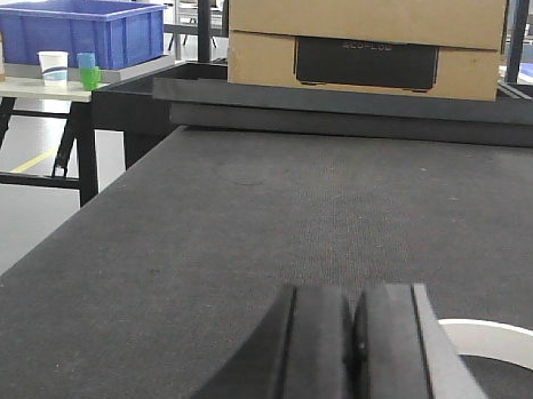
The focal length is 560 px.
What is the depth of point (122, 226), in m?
0.563
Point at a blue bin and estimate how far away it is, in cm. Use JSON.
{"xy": [76, 29], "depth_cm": 143.1}
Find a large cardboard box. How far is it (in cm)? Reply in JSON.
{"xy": [367, 28], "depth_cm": 92.4}
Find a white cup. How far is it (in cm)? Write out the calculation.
Location: (55, 65)
Edge pixels: (53, 52), (53, 81)
Apparent size = 81 - 52 = 29 px
Physical size ≈ 7.1 cm
Depth = focal length · physical size / apparent size = 560 · 7.1 / 29 = 137.1 cm
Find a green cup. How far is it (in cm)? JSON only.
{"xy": [90, 77], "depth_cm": 131.7}
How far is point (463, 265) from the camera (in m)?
0.524
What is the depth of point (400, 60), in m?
0.939
